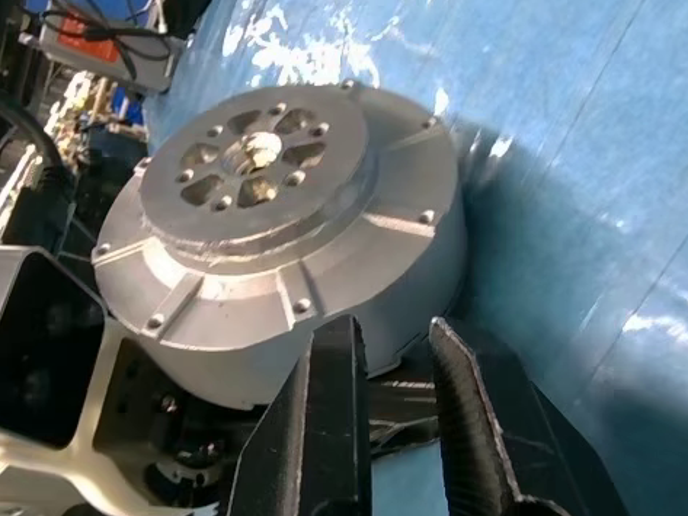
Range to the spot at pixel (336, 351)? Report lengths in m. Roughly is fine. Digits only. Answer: 0.08
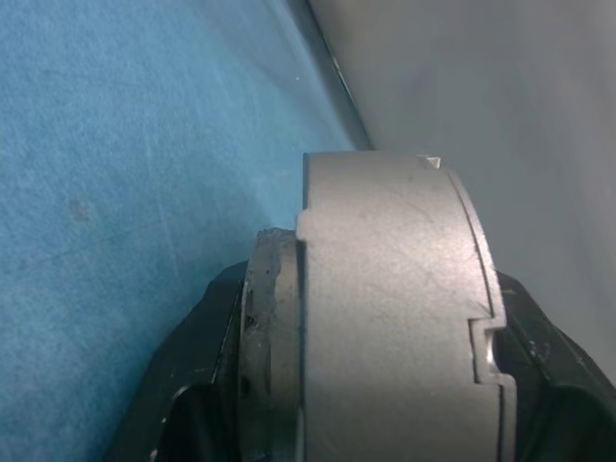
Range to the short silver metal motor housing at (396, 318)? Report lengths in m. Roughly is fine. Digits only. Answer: 0.06
